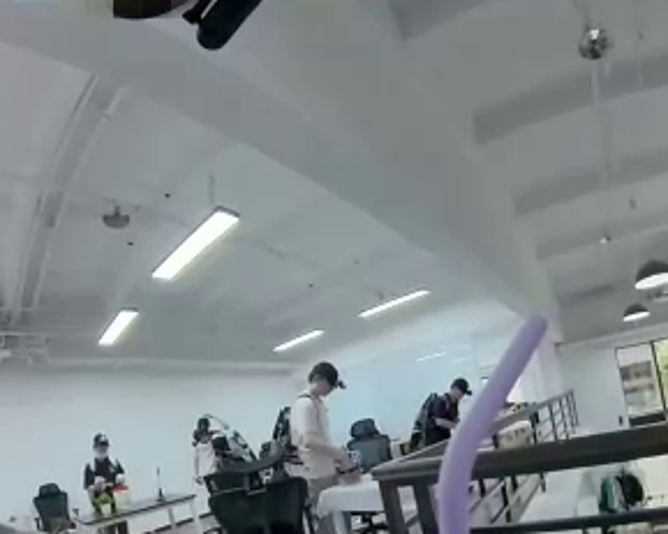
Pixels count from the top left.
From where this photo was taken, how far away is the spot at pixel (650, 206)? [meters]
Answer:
3.72
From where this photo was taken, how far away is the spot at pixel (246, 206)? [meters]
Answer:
3.98
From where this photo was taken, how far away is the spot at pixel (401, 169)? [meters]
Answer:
1.68
